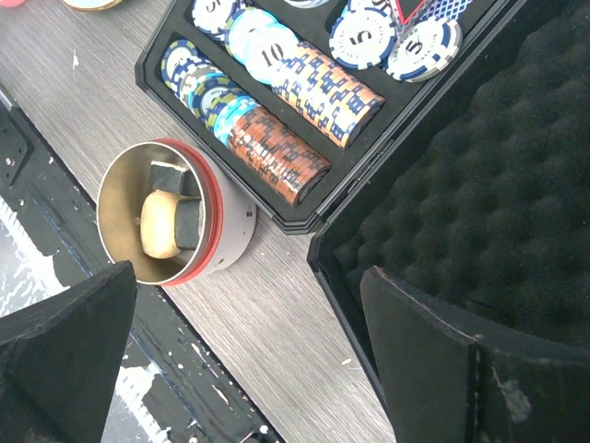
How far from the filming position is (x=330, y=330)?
0.329 m

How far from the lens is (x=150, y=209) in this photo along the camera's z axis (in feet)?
1.072

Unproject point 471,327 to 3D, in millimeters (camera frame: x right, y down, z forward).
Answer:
(38, 23, 90)

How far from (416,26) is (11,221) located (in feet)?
1.671

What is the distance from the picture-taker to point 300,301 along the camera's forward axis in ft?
1.105

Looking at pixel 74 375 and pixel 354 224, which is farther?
pixel 354 224

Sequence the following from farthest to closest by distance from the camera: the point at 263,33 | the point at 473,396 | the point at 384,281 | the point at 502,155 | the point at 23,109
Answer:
1. the point at 23,109
2. the point at 263,33
3. the point at 502,155
4. the point at 384,281
5. the point at 473,396

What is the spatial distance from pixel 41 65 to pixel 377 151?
16.85 inches

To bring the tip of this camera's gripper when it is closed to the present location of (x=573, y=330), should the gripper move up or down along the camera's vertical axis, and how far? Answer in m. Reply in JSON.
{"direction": "down", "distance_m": 0.022}

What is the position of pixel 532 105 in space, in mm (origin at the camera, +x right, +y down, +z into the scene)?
(119, -58, 213)

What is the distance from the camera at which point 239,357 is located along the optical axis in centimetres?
36.2

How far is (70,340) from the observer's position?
9.0cm

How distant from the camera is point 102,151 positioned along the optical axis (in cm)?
41.7

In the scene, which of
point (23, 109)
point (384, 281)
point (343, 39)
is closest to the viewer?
point (384, 281)

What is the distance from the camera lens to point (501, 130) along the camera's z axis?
0.722 ft

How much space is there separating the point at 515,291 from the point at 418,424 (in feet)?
0.357

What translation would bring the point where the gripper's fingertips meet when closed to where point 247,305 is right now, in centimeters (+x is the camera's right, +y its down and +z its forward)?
(-2.5, 5.6, 20.8)

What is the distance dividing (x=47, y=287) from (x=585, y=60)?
530 mm

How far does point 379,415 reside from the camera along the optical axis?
31.7cm

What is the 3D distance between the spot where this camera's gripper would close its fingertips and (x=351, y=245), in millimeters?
129

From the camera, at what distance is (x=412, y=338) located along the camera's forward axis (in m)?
0.104

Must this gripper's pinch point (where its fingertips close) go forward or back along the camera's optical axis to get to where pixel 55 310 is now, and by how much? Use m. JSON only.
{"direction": "back", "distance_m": 0.058}

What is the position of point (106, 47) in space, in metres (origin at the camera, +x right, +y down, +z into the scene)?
(-0.202, -0.186, 0.408)

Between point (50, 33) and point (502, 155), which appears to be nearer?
point (502, 155)

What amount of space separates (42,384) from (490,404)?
3.41 inches

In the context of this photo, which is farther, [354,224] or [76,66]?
[76,66]

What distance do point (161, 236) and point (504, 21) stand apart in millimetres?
267
